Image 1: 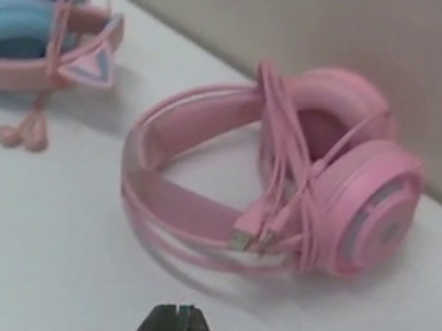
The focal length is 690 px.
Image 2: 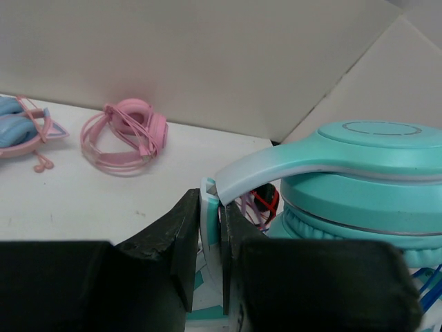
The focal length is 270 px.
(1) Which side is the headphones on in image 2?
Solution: Left.
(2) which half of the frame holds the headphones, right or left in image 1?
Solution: Right.
